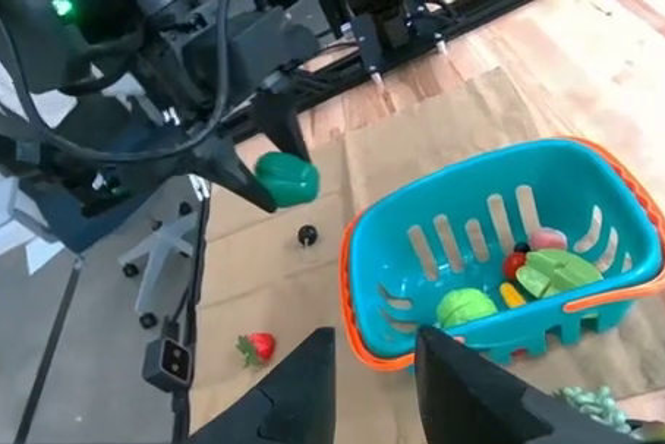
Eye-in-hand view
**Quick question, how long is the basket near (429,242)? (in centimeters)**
24.4 centimeters.

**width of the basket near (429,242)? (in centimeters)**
Just about 17.2 centimeters.

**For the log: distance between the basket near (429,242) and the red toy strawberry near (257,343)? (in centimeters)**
Roughly 20.9 centimeters.

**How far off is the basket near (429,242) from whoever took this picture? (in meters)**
Looks like 0.471 meters.

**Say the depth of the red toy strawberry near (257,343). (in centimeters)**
Depth: 50.7 centimeters.

